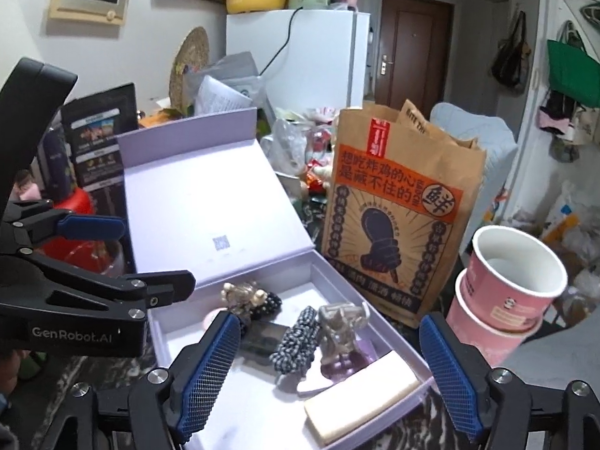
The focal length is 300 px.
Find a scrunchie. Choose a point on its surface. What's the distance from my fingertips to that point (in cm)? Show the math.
Where the fingertips would meet: at (332, 316), depth ≈ 12.9 cm
Scrunchie: at (295, 347), depth ≈ 27.6 cm
Forward = object depth − fingertip depth = 27.6 − 12.9 = 14.7 cm
Right of the fingertips ≈ -3.5 cm
Down from the fingertips ≈ 7.4 cm
Total distance = √(forward² + right² + down²) = √(14.7² + (-3.5)² + 7.4²) = 16.8 cm
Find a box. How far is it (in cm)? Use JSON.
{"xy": [249, 427], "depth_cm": 23.7}
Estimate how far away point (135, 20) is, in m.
0.493
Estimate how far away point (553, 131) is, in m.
1.365
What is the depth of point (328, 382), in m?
0.272
